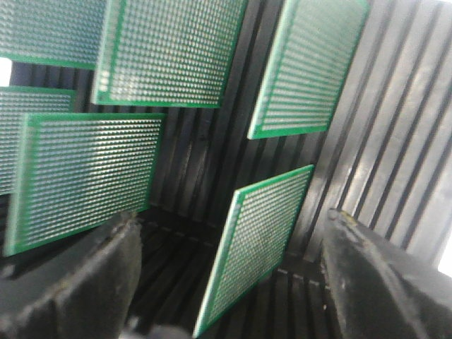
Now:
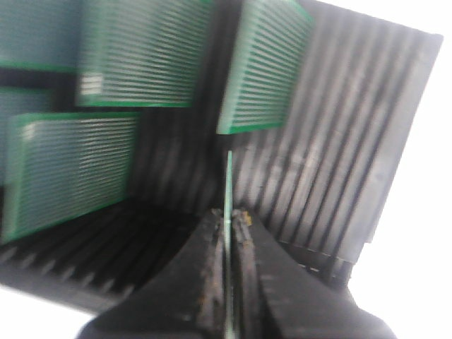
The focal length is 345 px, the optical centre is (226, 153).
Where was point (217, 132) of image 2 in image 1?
[248, 136]
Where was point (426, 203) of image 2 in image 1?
out of view
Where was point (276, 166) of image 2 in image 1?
[318, 177]
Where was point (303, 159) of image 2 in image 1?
[351, 170]
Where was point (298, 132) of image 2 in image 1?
[346, 138]
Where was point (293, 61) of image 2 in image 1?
[344, 54]
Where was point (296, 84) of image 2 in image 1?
[345, 81]
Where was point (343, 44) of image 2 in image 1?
[404, 33]
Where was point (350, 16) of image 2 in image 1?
out of view
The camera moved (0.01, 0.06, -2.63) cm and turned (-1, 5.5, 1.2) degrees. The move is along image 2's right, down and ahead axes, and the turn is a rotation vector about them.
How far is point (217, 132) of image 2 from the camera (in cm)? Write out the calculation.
Same point in image 1: (248, 136)
Lens distortion: small
With the camera's turn undone = (248, 136) rotated by (1, -5.5, -1.2) degrees = (214, 130)
Disparity in x = 214 - 217 = -3 px, too small to triangulate
Depth ≈ 21.0 cm
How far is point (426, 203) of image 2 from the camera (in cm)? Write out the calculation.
Same point in image 1: out of view, so can't triangulate
Depth ≈ 23.4 cm
